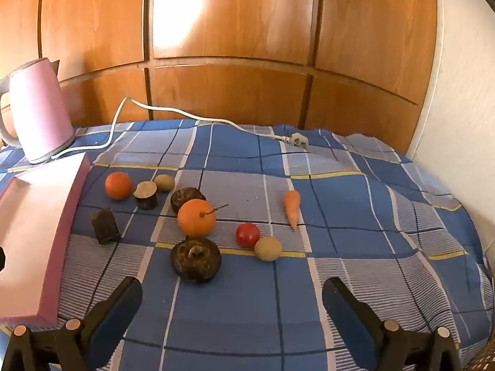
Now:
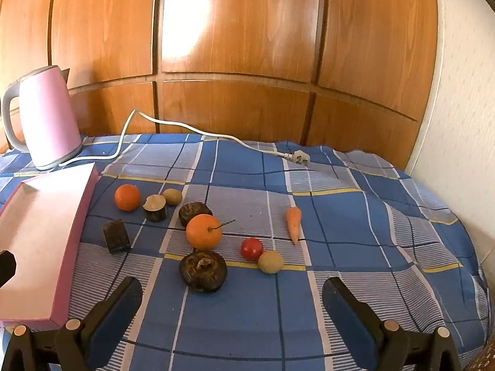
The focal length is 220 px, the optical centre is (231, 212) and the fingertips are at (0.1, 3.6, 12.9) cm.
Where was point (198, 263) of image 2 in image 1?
[189, 252]
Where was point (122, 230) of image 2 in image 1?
[111, 219]
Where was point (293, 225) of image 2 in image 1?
[292, 209]
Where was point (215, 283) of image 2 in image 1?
[208, 273]
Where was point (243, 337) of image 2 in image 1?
[239, 331]
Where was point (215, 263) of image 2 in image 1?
[208, 251]
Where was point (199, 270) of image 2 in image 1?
[190, 259]
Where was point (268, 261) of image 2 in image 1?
[265, 248]
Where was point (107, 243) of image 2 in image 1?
[96, 233]
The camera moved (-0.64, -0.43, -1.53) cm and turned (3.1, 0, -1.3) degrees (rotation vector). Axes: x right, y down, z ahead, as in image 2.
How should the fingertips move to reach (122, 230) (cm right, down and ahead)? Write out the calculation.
Match in image 1: (111, 219)
Lens distortion: too large to triangulate
Depth ≈ 22.3 cm
Right of the camera ≈ -12.1 cm
Down from the camera ≈ 2.0 cm
From the fingertips = (right, down, depth) − fingertips = (-12.1, 2.0, 22.3) − (0.1, 3.6, 12.9) = (-12.2, -1.6, 9.4) cm
Between the fingers? no
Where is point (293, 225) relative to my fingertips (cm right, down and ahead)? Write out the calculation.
Match in image 1: (292, 209)
Lens distortion: small
Without the rotation = (292, 209) rotated by (-3.1, 0, 1.3) degrees = (292, 222)
Parallax in y = 222 − 225 = -3 px, too small to triangulate
Depth ≈ 28.3 cm
Right of the camera ≈ 8.2 cm
Down from the camera ≈ 1.6 cm
From the fingertips = (right, down, depth) − fingertips = (8.2, 1.6, 28.3) − (0.1, 3.6, 12.9) = (8.1, -2.0, 15.4) cm
Between the fingers? no
